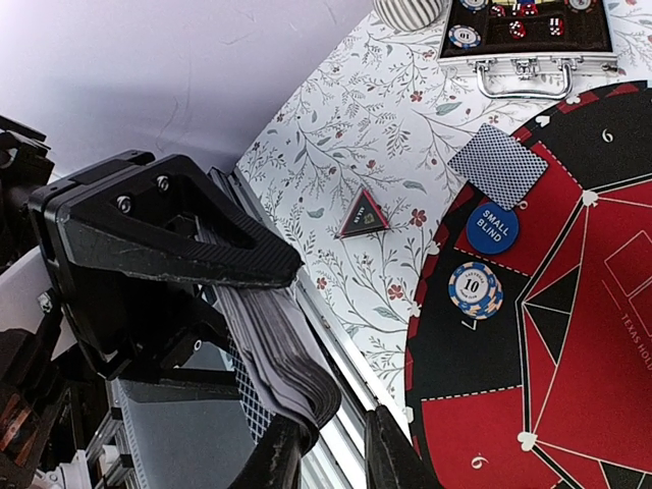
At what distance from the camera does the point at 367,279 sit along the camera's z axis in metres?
0.35

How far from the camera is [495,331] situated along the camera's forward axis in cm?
25.5

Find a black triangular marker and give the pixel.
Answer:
(364, 216)

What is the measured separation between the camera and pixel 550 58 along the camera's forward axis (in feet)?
0.86

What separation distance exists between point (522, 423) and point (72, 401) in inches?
142.92

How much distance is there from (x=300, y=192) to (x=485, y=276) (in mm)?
275

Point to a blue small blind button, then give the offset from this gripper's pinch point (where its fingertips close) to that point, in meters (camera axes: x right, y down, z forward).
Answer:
(491, 227), offset (0.143, -0.065, 0.189)

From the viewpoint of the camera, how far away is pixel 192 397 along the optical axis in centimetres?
13.1

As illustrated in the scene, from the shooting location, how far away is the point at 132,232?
3.80 inches

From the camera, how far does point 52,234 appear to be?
0.10m

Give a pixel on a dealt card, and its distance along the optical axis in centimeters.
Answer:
(497,163), 29.8 centimeters

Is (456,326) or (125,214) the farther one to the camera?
(456,326)

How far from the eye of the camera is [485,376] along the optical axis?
0.25m

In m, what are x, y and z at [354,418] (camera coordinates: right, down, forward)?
(0.026, 0.171, 0.309)

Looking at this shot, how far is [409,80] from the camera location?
0.41 metres

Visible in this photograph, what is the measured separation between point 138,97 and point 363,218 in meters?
0.43

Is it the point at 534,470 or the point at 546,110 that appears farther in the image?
the point at 546,110

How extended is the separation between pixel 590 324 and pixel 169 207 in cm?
28.6

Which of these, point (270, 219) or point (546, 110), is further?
point (270, 219)

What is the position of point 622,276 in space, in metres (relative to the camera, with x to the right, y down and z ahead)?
(0.229, 0.026, 0.201)

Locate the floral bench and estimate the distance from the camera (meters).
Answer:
(358,113), 0.443 meters
